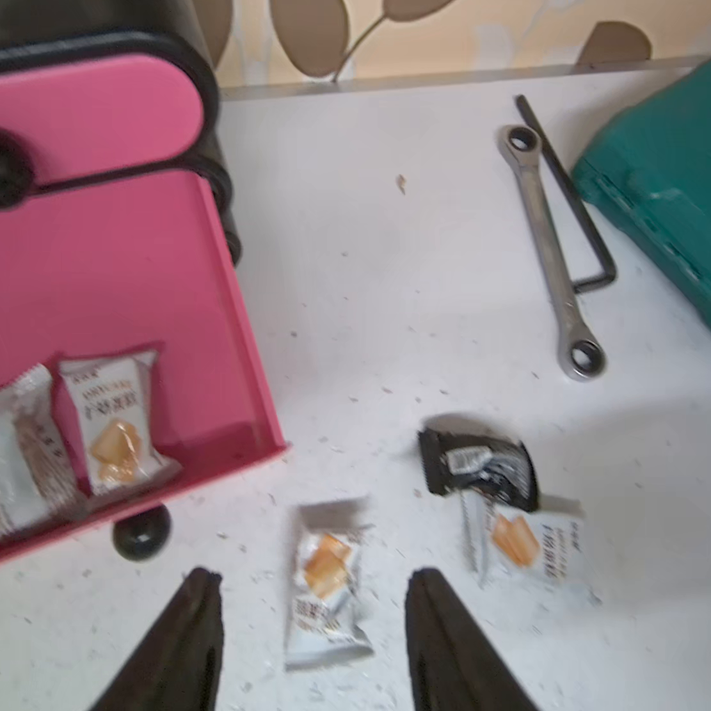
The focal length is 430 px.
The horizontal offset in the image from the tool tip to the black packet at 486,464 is 108 millimeters right.
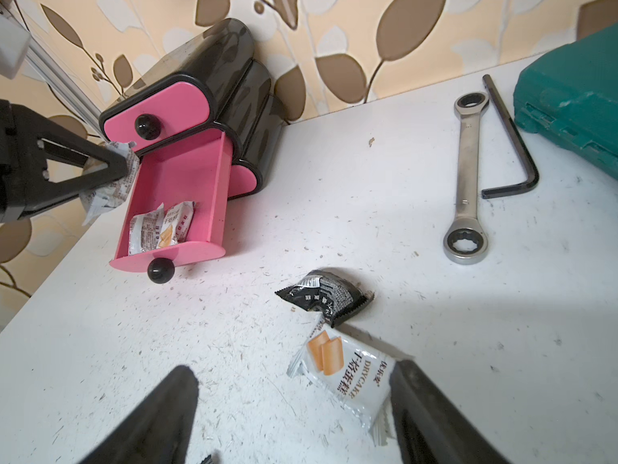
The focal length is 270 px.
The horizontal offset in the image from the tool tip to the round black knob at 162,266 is 155 millimeters left.
